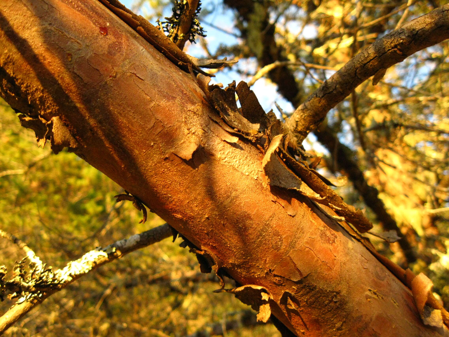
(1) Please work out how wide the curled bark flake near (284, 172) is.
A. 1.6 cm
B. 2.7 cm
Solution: A
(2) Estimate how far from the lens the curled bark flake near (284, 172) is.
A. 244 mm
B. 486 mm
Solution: A
